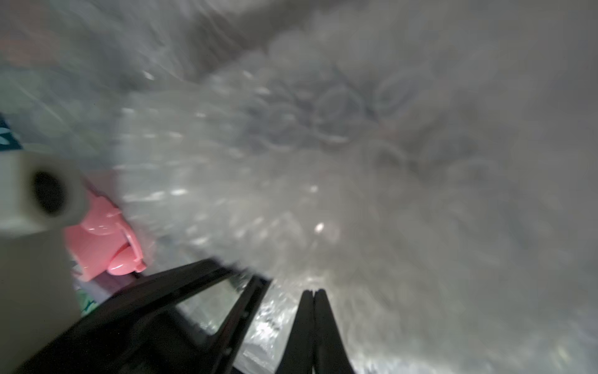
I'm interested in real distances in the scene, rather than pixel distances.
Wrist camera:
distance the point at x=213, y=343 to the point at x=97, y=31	17.3 cm
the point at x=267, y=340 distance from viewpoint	17.7 cm
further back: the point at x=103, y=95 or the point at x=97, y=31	the point at x=103, y=95
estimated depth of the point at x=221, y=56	9.8 cm
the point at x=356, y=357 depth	13.6 cm
